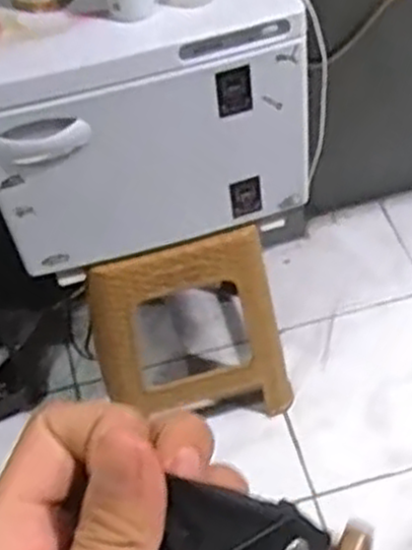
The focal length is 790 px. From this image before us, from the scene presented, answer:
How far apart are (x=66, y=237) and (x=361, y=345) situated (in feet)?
2.444

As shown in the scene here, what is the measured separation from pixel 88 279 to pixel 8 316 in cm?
46.9

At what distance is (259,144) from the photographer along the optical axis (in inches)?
46.59

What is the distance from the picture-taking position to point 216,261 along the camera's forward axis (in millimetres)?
1297

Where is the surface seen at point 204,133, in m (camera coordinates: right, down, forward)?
(0.000, -0.190, 1.144)

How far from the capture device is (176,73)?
1076mm

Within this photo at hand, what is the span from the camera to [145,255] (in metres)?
1.256

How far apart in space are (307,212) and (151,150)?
0.790 m

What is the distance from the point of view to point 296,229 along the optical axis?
6.092 ft

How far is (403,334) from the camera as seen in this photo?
167.6 cm

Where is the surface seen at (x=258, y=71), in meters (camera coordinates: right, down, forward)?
(0.071, -0.262, 1.099)

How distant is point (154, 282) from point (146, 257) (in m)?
0.051

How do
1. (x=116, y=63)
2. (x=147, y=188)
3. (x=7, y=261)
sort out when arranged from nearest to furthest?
(x=116, y=63), (x=147, y=188), (x=7, y=261)

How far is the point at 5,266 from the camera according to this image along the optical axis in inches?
53.78

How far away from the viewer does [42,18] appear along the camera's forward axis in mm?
1136

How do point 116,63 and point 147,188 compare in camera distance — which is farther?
point 147,188

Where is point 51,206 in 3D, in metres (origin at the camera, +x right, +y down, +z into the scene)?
(-0.217, -0.091, 1.159)

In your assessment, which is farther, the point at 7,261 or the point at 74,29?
the point at 7,261

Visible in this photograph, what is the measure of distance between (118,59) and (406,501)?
866 mm

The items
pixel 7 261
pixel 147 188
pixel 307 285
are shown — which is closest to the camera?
pixel 147 188

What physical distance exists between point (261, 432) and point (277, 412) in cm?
6.8

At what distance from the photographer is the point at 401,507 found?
4.393ft

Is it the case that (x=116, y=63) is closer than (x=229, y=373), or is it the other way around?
(x=116, y=63)
